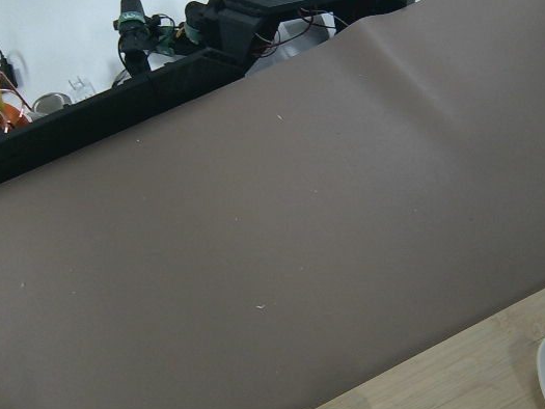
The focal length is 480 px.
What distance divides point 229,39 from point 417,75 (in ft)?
0.783

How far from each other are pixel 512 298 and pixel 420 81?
0.265 m

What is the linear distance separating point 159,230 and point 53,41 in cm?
48.7

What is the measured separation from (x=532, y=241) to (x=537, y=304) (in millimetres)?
70

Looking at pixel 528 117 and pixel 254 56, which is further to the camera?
pixel 254 56

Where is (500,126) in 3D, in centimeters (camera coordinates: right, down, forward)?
(24.8, -8.5, 51.4)

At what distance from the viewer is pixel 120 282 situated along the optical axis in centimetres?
47.1

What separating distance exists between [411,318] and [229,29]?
1.337 feet

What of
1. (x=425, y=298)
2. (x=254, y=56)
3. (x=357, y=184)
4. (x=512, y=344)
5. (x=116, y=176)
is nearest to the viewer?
(x=512, y=344)

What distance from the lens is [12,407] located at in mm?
424

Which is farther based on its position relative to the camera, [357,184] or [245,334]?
[357,184]

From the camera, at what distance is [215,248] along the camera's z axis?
18.83 inches

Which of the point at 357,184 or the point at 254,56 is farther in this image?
the point at 254,56

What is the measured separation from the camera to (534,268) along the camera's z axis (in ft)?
1.427

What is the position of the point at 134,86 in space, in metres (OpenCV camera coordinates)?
(-0.149, -0.127, 0.527)

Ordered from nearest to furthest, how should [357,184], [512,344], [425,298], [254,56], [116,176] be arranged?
1. [512,344]
2. [425,298]
3. [357,184]
4. [116,176]
5. [254,56]

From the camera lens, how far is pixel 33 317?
1.518ft

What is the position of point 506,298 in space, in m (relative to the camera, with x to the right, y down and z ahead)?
(0.209, 0.084, 0.425)

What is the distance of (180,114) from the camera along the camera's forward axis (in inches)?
22.24

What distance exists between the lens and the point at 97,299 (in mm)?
465

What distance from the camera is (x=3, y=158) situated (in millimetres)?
519

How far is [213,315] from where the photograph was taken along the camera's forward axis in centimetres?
44.6

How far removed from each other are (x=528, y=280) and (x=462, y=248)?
63mm
